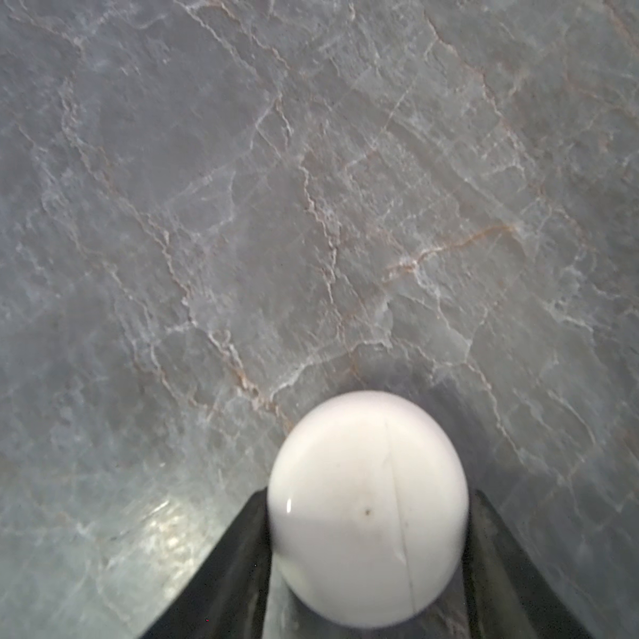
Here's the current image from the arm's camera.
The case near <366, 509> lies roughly 13 mm from the fingertips.
